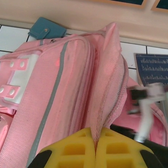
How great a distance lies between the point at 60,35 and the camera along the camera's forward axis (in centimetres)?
45.3

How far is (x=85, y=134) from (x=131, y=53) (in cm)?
42.5

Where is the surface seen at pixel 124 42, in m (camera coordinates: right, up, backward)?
(0.142, 0.145, -0.473)

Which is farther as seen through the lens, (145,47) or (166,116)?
(145,47)

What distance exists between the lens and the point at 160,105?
375mm

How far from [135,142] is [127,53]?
42.3cm

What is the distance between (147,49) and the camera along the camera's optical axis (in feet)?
1.520

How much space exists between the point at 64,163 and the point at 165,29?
51.3 cm

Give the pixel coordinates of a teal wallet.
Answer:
(46, 31)

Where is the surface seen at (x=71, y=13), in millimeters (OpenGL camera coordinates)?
(-40, 224, -444)

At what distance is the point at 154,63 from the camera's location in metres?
0.436

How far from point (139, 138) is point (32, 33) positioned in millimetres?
437

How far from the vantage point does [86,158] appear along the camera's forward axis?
0.188ft

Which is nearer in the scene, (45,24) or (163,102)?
(163,102)

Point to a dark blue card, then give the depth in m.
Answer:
(166,70), 0.429 m

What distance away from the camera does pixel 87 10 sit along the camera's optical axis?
422 mm

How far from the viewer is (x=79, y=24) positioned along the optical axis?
0.478 metres

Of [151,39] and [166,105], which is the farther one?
[151,39]

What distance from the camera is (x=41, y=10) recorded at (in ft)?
1.475
